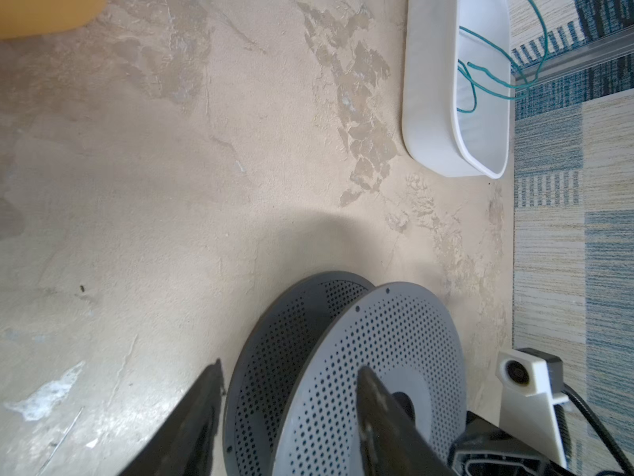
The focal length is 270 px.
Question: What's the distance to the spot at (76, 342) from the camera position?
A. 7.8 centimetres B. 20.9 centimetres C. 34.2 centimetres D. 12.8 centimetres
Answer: D

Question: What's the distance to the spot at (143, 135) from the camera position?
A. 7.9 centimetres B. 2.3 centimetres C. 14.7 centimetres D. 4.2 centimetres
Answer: C

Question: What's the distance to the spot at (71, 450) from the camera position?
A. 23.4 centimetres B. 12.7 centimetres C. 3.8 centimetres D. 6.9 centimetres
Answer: B

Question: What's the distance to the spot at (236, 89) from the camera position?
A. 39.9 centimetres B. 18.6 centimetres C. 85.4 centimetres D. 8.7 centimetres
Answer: B

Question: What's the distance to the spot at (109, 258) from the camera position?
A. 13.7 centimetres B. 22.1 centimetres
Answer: A

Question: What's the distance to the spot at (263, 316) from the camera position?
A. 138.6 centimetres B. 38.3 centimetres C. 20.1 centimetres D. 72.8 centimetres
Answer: C

